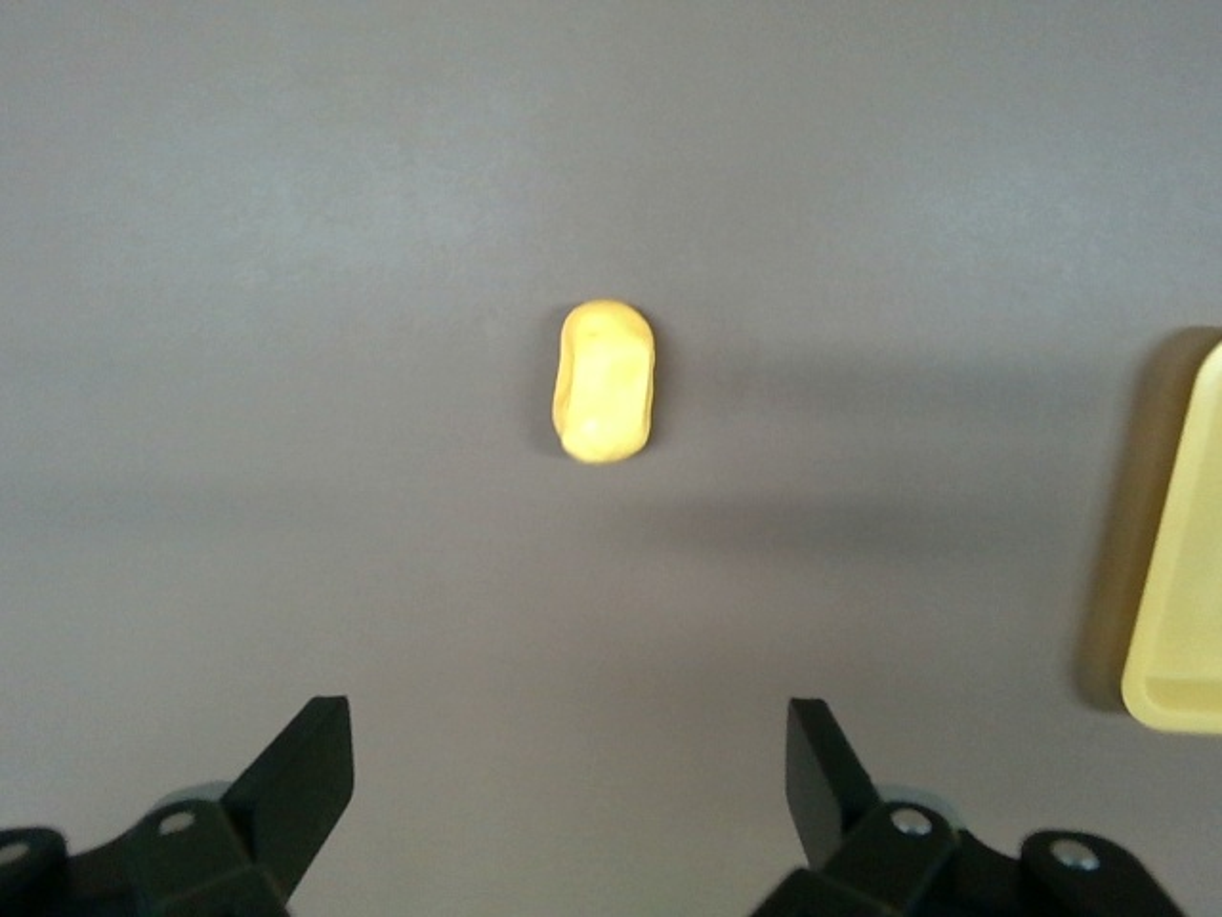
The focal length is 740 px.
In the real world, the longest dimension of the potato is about 92mm.
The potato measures 54mm across.
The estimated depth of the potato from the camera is 402mm.
